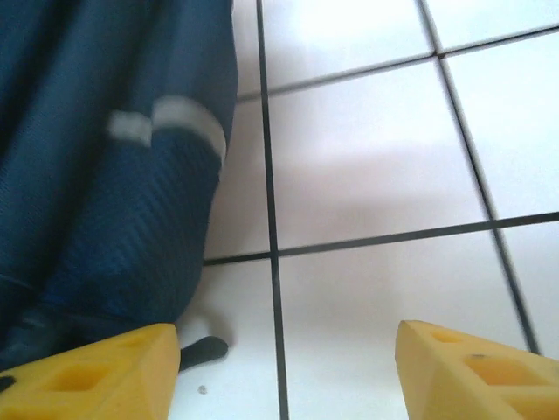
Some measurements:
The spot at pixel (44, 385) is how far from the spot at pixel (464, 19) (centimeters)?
approx 24.3 centimeters
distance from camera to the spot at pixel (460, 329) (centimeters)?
About 13.9 centimeters from the camera.
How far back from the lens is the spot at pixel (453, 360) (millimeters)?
67 millimeters from the camera.
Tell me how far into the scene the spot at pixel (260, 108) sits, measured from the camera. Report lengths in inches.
The depth is 8.1 inches.
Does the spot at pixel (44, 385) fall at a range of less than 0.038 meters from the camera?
no
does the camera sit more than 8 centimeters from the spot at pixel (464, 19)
yes
